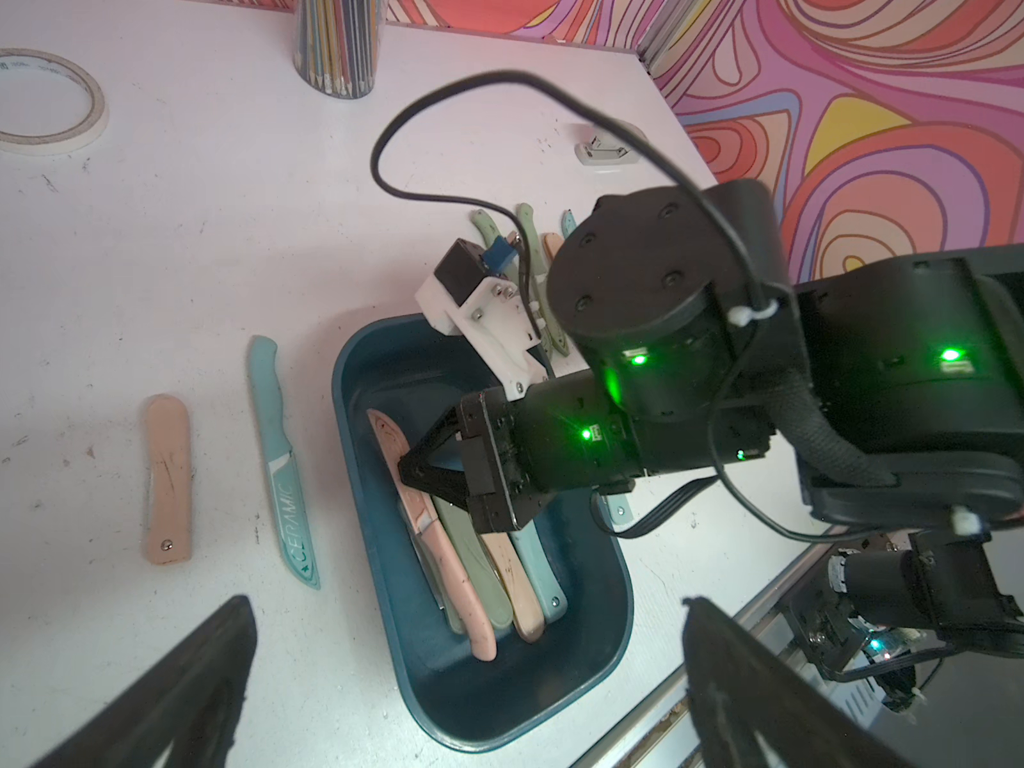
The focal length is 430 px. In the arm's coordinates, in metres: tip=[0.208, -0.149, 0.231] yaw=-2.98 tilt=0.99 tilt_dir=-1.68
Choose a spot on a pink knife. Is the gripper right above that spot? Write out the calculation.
Pink knife: pixel (448, 559)
Spot straight below the gripper: (339, 612)
Gap right in the picture ≈ 0.065 m
Gap up in the picture ≈ 0.029 m
Picture right, in the arm's axes = (cos(yaw), sin(yaw)) = (cos(-2.98), sin(-2.98)) = (-0.987, -0.161)
Picture up, in the arm's axes = (-sin(yaw), cos(yaw)) = (0.161, -0.987)
Move = gap right * picture right + gap up * picture up = 0.065 * (-0.987, -0.161) + 0.029 * (0.161, -0.987) = (-0.059, -0.039) m
Goal = tip + move = (0.208, -0.149) + (-0.059, -0.039) = (0.149, -0.188) m
Length of the move = sqrt((-0.059)^2 + (-0.039)^2) = 0.071 m
Lined up (within 0.02 m)? 0.071 >= 0.02, so no
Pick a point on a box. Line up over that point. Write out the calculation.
Box: pixel (597, 664)
Spot straight below the gripper: (339, 612)
Gap right in the picture ≈ 0.152 m
Gap up in the picture ≈ -0.028 m
Picture right, in the arm's axes = (cos(yaw), sin(yaw)) = (cos(-2.98), sin(-2.98)) = (-0.987, -0.161)
Picture up, in the arm's axes = (-sin(yaw), cos(yaw)) = (0.161, -0.987)
Move = gap right * picture right + gap up * picture up = 0.152 * (-0.987, -0.161) + (-0.028) * (0.161, -0.987) = (-0.155, 0.003) m
Goal = tip + move = (0.208, -0.149) + (-0.155, 0.003) = (0.053, -0.146) m
Length of the move = sqrt((-0.155)^2 + 0.003^2) = 0.155 m
Lined up already (within 0.02 m)? 0.155 >= 0.02, so no
